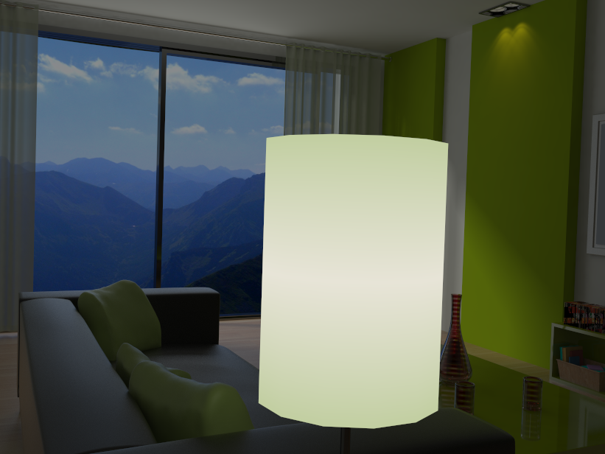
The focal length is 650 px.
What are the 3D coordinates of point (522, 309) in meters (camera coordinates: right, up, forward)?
(1.63, -0.61, 4.82)

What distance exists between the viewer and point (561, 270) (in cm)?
448

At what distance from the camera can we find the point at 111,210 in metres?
11.6

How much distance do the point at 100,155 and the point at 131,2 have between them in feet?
22.2

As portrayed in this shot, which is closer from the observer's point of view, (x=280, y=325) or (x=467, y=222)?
(x=280, y=325)

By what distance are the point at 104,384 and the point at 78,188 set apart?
10190mm

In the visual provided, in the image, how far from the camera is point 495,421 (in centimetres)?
242

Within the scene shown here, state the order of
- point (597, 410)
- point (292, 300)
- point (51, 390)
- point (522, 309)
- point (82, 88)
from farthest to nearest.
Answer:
point (82, 88) → point (522, 309) → point (597, 410) → point (51, 390) → point (292, 300)

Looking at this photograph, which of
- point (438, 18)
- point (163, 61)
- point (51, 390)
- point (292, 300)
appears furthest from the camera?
point (163, 61)

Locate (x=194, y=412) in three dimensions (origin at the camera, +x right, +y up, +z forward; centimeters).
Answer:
(-25, -42, 150)

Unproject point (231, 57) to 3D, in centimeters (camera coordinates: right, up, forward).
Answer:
(-66, 156, 601)

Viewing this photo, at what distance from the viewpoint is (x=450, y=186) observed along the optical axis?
19.0 ft

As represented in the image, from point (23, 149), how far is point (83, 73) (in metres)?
6.63

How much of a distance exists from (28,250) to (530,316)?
390 centimetres

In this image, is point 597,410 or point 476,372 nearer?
point 597,410

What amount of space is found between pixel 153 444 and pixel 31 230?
4.24 meters

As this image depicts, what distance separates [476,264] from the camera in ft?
17.4

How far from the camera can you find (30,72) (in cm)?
518

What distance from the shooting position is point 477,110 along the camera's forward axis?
5.30m

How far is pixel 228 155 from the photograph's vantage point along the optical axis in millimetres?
12125

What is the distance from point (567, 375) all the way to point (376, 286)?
381cm

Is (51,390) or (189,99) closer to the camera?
(51,390)

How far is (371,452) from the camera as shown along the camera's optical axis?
1366mm
